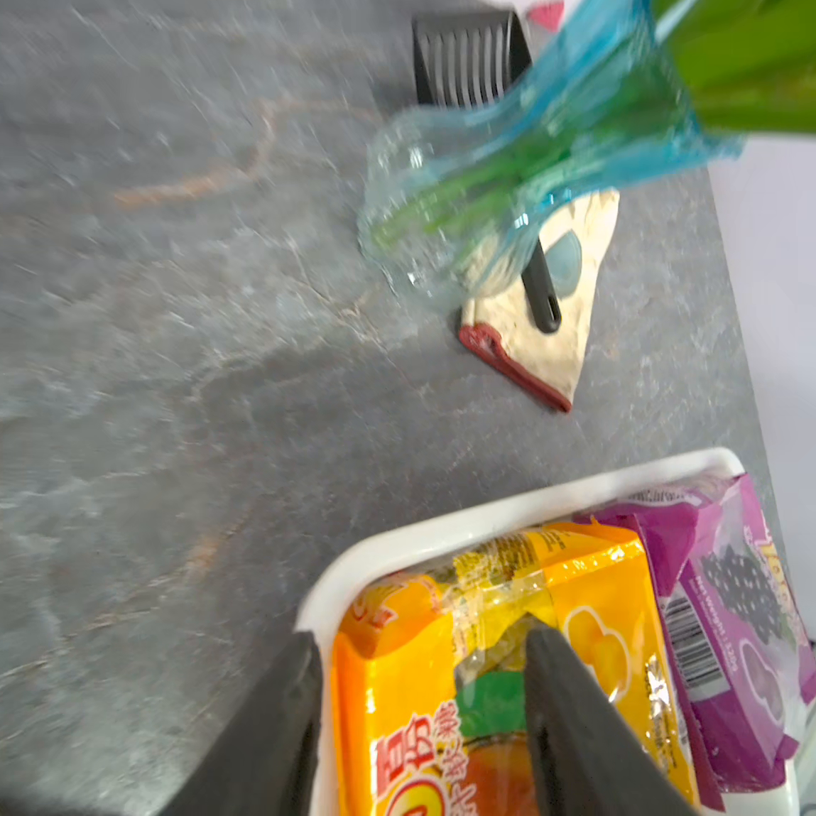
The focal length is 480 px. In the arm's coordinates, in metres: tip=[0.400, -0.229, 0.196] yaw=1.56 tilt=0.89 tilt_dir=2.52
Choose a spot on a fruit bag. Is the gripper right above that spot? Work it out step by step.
Fruit bag: at (750, 675)
Spot straight below the gripper: (211, 564)
Gap right in the picture ≈ 0.220 m
Gap up in the picture ≈ -0.052 m
Picture right, in the arm's axes = (cos(yaw), sin(yaw)) = (cos(1.56), sin(1.56)) = (0.011, 1.000)
Picture up, in the arm's axes = (-sin(yaw), cos(yaw)) = (-1.000, 0.011)
Move = gap right × picture right + gap up × picture up = 0.220 × (0.011, 1.000) + (-0.052) × (-1.000, 0.011) = (0.054, 0.219) m
New position = tip + move = (0.400, -0.229) + (0.054, 0.219) = (0.454, -0.010) m
Distance to move = √(0.054² + 0.219²) = 0.226 m
Lined up (within 0.02 m)? 0.226 ≥ 0.02, so no
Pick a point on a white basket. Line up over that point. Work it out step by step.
White basket: at (428, 539)
Spot straight below the gripper: (211, 564)
Gap right in the picture ≈ 0.056 m
Gap up in the picture ≈ 0.014 m
Picture right, in the arm's axes = (cos(yaw), sin(yaw)) = (cos(1.56), sin(1.56)) = (0.011, 1.000)
Picture up, in the arm's axes = (-sin(yaw), cos(yaw)) = (-1.000, 0.011)
Move = gap right × picture right + gap up × picture up = 0.056 × (0.011, 1.000) + 0.014 × (-1.000, 0.011) = (-0.013, 0.056) m
New position = tip + move = (0.400, -0.229) + (-0.013, 0.056) = (0.387, -0.173) m
Distance to move = √((-0.013)² + 0.056²) = 0.057 m
Lined up to begin with (within 0.02 m)? 0.057 ≥ 0.02, so no
